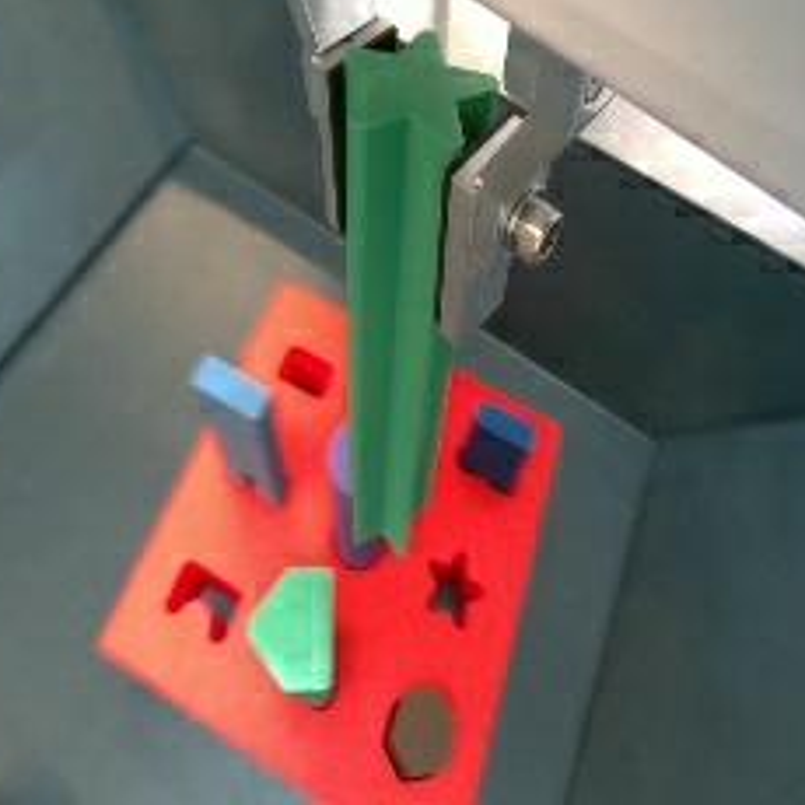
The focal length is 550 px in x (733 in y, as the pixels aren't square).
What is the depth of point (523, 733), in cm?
36.4
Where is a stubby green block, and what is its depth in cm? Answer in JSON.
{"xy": [292, 628], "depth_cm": 24.1}
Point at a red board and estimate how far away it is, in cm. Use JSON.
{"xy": [390, 642], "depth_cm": 33.6}
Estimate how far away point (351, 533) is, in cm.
30.0
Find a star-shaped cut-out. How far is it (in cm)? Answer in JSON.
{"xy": [453, 589], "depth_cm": 36.8}
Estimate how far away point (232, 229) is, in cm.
51.7
